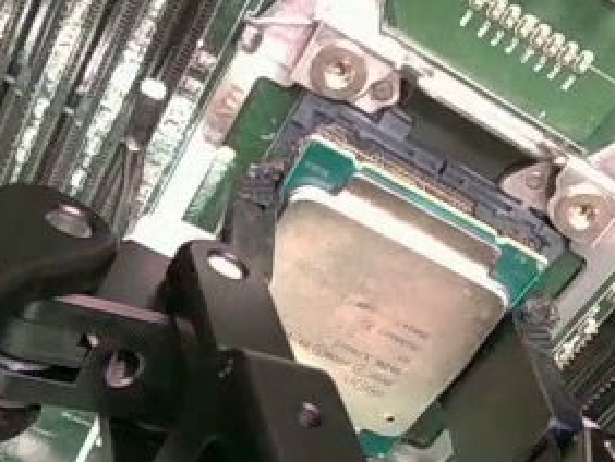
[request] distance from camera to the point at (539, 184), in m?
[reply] The camera is 0.145 m from the point at (539, 184).
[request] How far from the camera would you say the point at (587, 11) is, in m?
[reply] Roughly 0.134 m from the viewpoint.
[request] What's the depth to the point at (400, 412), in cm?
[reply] Maybe 15.8 cm.
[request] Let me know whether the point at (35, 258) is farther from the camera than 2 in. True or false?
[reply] true
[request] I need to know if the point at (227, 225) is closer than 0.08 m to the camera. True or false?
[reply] false
